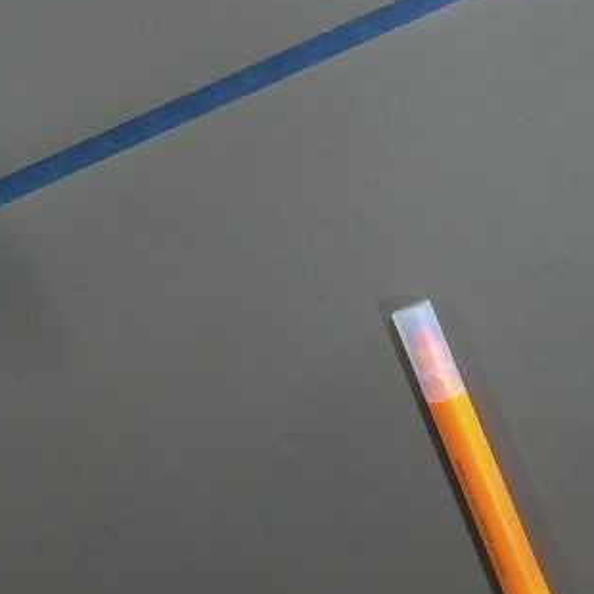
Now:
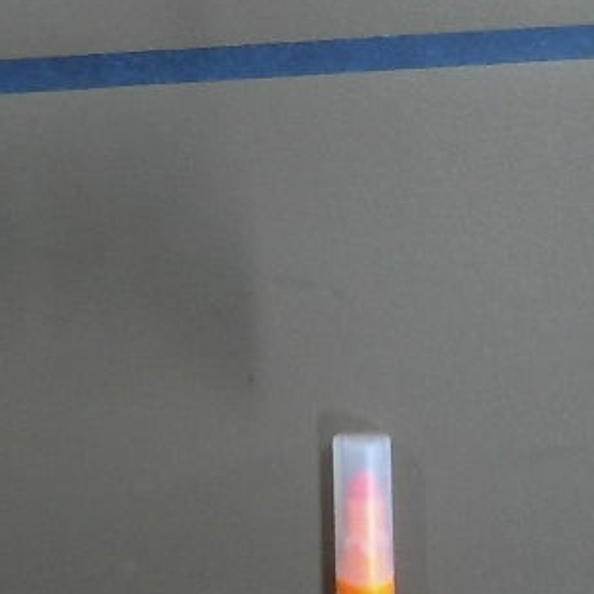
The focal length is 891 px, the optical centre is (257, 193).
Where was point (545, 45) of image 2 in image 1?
out of view
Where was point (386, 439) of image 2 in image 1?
[427, 302]
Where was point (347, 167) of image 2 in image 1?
[334, 130]
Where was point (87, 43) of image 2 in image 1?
[125, 112]
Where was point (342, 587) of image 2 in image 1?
[432, 406]
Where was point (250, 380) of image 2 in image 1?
[321, 299]
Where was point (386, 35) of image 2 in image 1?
[327, 30]
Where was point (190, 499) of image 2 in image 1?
[311, 392]
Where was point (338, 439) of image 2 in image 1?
[395, 314]
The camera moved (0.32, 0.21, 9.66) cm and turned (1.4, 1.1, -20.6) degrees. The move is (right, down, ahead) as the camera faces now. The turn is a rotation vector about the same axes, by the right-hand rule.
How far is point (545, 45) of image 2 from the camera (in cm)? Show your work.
Match in image 1: out of view, so can't triangulate
Depth by eye ≈ 25.8 cm
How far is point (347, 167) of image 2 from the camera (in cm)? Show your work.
Match in image 1: (334, 130)
Lens distortion: small
With the camera's turn undone = (334, 130) rotated by (-1.4, -1.1, 20.6) degrees = (330, 179)
Disparity in x = 330 − 347 = -17 px
Pixels from centre = 330 − 257 = 73 px
Depth = (focal length × move right − pixels from centre × move ahead) ÷ disparity = (891 × 0.32 − 73 × 9.66) ÷ (-17) = (285.12 − 705.18) ÷ (-17) = -420.06 ÷ (-17) = 24.7 cm
